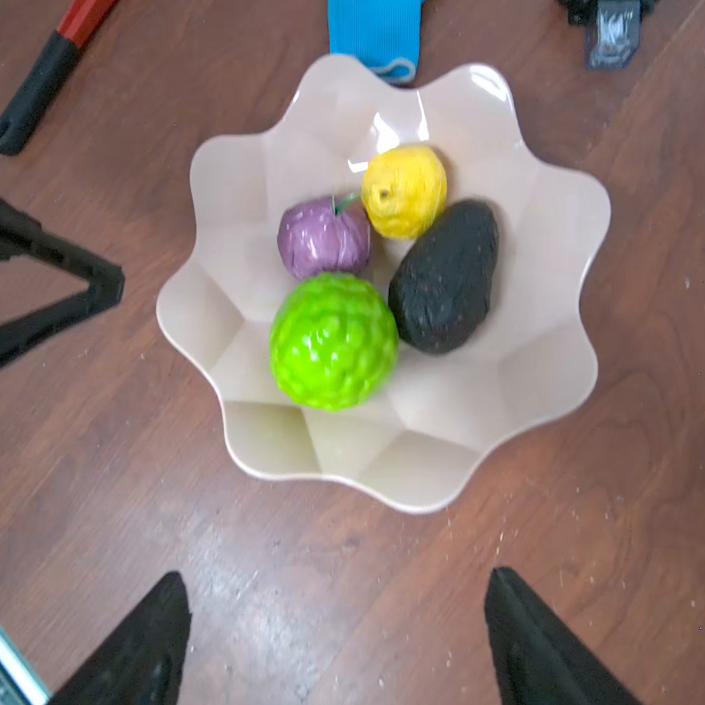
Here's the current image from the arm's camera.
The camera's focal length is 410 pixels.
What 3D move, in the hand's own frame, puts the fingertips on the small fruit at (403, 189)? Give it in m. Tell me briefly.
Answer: It's 0.042 m right, 0.060 m up and 0.197 m forward.
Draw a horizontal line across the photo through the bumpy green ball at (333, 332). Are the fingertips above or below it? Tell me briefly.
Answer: In the photo, the fingertips are below the bumpy green ball at (333, 332).
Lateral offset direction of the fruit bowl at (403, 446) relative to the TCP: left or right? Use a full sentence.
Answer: In this image, the fruit bowl at (403, 446) sits on the gripper's right.
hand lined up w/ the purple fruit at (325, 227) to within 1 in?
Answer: nope
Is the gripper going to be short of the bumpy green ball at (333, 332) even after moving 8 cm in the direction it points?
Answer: yep
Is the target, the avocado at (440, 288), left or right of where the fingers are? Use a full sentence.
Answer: To bring the tool in line with the avocado at (440, 288), nudge it right.
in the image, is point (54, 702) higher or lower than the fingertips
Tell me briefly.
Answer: Point (54, 702) is lower in the image.
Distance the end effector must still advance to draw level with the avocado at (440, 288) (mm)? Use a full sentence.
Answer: Ignoring sideways offset, the avocado at (440, 288) is ahead of the fingertips along the approach axis by 159 mm.
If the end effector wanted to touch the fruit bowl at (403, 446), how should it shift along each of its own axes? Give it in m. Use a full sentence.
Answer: It's 0.041 m right, 0.065 m down and 0.132 m forward in the gripper's frame.
